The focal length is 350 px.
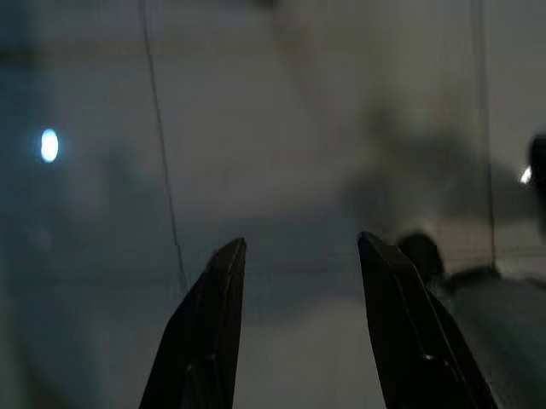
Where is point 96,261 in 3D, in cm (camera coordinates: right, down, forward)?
(-43.8, 14.4, 84.3)

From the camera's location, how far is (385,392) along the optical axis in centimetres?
8.5

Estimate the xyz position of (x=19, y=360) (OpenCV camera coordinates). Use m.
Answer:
(-0.635, 0.390, 0.854)

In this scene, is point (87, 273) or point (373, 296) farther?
point (87, 273)

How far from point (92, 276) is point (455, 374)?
0.94 metres

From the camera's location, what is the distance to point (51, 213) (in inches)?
33.27

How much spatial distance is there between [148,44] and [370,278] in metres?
0.76

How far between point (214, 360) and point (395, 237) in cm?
62.9

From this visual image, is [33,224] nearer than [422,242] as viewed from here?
No

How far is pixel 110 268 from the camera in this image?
2.755 feet

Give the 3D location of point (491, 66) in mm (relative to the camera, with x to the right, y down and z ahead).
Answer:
(358, -227, 578)

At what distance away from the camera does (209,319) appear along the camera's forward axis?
7.5cm

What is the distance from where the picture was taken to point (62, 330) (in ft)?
2.86

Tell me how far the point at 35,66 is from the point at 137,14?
0.32 metres

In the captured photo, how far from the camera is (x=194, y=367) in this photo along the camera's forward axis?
0.07 m

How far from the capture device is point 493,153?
1.993ft

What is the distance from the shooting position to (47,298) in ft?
2.85

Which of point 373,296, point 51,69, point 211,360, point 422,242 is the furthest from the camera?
point 51,69

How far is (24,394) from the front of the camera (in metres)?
0.89

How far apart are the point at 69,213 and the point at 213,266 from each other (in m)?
0.89

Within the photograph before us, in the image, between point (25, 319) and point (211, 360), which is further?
point (25, 319)

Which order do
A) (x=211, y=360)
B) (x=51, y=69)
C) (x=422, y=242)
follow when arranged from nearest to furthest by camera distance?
(x=211, y=360) < (x=422, y=242) < (x=51, y=69)

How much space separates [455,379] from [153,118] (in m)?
0.74
